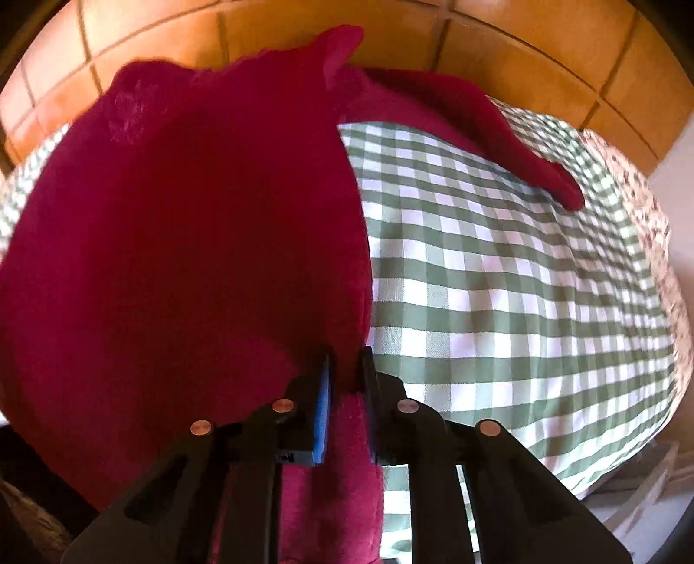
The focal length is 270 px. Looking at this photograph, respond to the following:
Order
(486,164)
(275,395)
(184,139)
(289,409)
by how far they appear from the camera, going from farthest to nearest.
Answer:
(486,164) > (184,139) > (275,395) > (289,409)

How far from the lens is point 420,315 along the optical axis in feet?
0.495

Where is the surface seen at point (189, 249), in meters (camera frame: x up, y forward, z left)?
(0.024, 0.138, 0.093)

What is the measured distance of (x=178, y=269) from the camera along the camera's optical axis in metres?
0.133

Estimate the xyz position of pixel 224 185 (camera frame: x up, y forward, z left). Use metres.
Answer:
(0.070, 0.156, 0.082)

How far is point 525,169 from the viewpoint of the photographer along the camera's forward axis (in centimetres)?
22.6

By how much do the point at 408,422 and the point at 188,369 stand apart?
110mm

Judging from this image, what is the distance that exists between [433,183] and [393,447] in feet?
0.635

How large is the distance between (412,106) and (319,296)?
9.41 inches

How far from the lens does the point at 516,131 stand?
0.280m

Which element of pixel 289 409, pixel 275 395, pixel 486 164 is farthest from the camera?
pixel 486 164

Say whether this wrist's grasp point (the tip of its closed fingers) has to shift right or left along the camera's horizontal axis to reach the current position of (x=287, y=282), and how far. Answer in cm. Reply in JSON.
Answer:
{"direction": "left", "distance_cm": 3.2}

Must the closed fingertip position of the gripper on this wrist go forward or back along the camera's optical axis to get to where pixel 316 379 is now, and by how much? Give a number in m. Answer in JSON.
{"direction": "back", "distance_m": 0.032}

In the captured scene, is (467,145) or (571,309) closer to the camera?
(571,309)

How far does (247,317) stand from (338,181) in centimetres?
10.2

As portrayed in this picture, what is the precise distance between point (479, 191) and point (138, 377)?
28.4 centimetres

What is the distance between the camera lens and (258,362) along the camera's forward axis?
0.399 feet

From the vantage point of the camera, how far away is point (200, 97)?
185 millimetres

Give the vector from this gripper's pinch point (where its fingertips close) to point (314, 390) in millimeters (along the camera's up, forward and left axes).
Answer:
(1, -38, 13)

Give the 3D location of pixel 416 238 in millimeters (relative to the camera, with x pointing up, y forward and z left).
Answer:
(34, 170, -45)

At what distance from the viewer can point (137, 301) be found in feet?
0.404

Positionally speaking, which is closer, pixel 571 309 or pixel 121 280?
pixel 121 280

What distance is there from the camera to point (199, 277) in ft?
0.436

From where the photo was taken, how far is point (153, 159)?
15.8 cm

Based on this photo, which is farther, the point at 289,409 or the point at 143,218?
the point at 143,218

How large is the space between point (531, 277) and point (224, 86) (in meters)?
0.325

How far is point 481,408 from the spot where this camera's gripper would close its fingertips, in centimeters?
8.3
